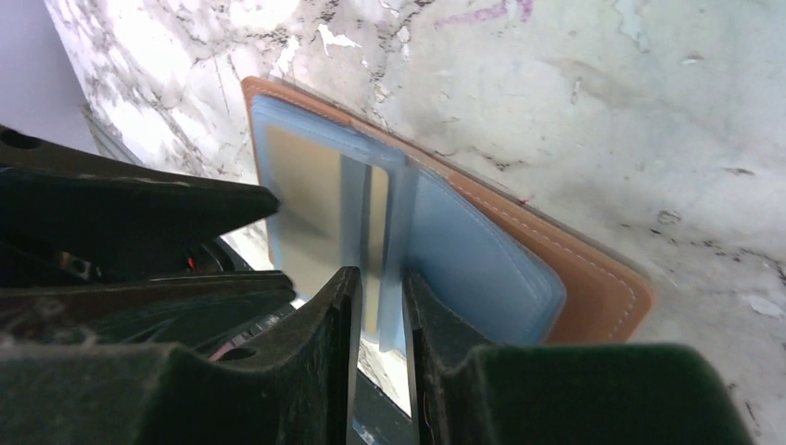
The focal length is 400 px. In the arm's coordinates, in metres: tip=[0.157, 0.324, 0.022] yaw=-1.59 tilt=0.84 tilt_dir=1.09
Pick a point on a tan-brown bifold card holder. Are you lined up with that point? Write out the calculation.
Tan-brown bifold card holder: pixel (386, 212)
Where the gripper would land if lowered straight down: (388, 271)
Offset right in the picture ≈ 0.001 m
Offset up in the picture ≈ 0.026 m
Picture right, in the arm's axes = (cos(yaw), sin(yaw)) = (cos(-1.59), sin(-1.59)) = (-0.019, -1.000)
Picture up, in the arm's axes = (-sin(yaw), cos(yaw)) = (1.000, -0.019)
Move = offset right × picture right + offset up × picture up = 0.001 × (-0.019, -1.000) + 0.026 × (1.000, -0.019) = (0.026, -0.001) m
Goal = tip + move = (0.157, 0.324) + (0.026, -0.001) = (0.183, 0.323) m
Distance to move = √(0.026² + (-0.001)²) = 0.026 m
Lined up (within 0.02 m)? 0.026 ≥ 0.02, so no
